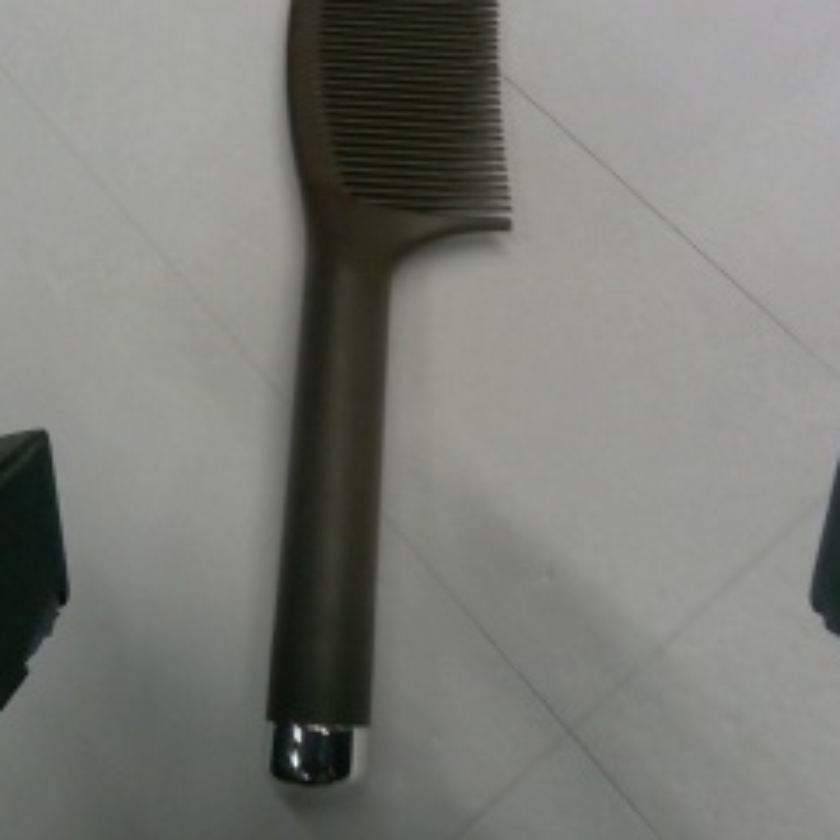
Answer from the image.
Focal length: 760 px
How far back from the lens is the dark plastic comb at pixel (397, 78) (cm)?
The camera is 18.1 centimeters from the dark plastic comb at pixel (397, 78).

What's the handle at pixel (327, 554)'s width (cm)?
The handle at pixel (327, 554): about 1.7 centimeters.

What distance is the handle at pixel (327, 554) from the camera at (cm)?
Around 14.6 centimeters.

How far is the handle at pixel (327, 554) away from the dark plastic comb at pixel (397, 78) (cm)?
Roughly 11.4 centimeters in a straight line.

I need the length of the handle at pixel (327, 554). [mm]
It's 99 millimeters long.

